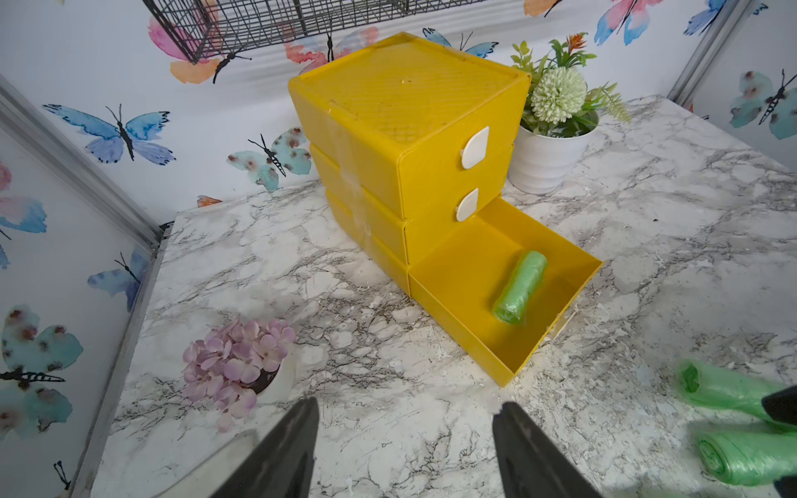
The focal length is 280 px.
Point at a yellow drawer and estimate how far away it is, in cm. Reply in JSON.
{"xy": [409, 113], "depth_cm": 25.9}
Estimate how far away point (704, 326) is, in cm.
34.7
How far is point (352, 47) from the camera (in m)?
0.436
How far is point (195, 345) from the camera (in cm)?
27.2
